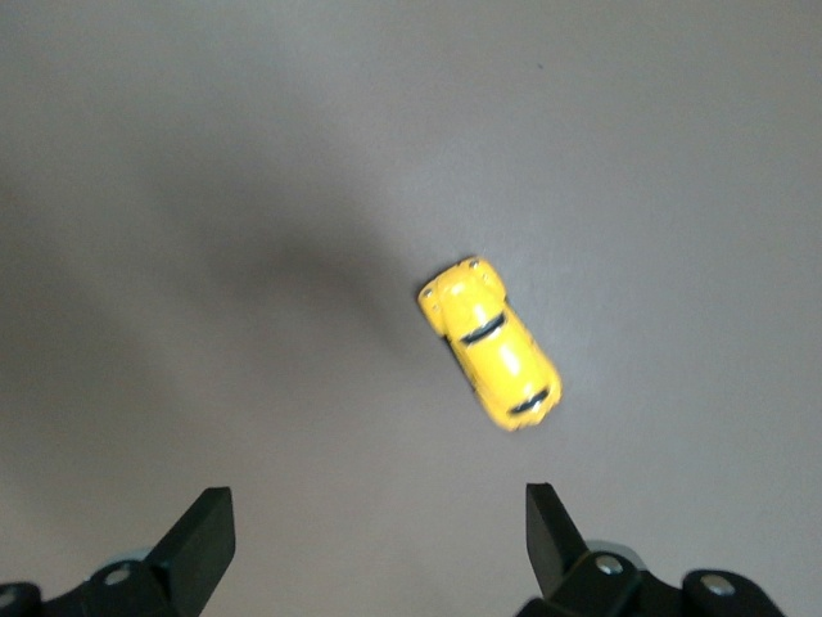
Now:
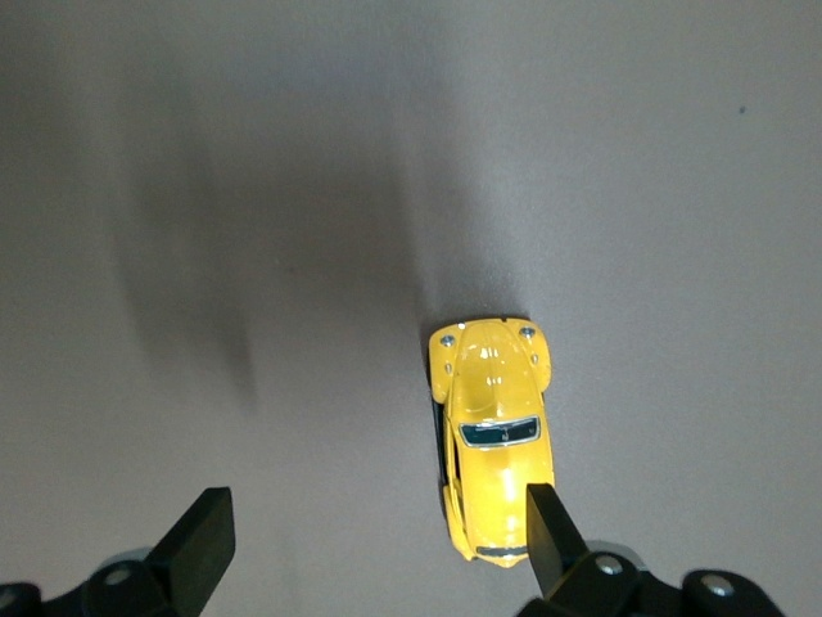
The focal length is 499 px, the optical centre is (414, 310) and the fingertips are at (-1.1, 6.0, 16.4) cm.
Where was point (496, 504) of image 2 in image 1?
[505, 375]
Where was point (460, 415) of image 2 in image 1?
[455, 333]
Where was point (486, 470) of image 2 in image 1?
[486, 354]
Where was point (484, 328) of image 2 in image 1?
[448, 274]
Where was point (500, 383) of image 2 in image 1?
[471, 302]
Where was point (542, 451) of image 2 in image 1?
[515, 327]
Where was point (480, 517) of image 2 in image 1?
[499, 386]
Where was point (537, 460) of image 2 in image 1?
[518, 334]
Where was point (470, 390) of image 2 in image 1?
[454, 314]
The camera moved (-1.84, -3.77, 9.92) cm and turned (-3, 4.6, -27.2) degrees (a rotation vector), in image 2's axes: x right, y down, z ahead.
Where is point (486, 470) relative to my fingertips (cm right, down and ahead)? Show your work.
Match in image 1: (486, 354)
Lens distortion: small
Corrected for the turn = (486, 354) rotated by (3, -4.6, 27.2) degrees = (425, 347)
Parallax in y = 347 − 470 = -123 px
Pixels from centre = 347 − 310 = 37 px
Depth = (focal length × move down − pixels from centre × move ahead) / parallax = (499 × (-3.77) − 37 × 9.92) / (-123) = (-1881.23 − 367.04) / (-123) = -2248.27 / (-123) = 18.3 cm
Right of the camera = (x − centre x) × depth / focal length = (486 − 414) × 18.3 / 499 = 2.6 cm
Down from the camera = (y − centre y) × depth / focal length = (470 − 310) × 18.3 / 499 = 5.9 cm
From the fingertips = (right, down, depth) − fingertips = (2.6, 5.9, 18.3) − (-1.1, 6.0, 16.4) = (3.7, -0.1, 1.9) cm
Between the fingers? no
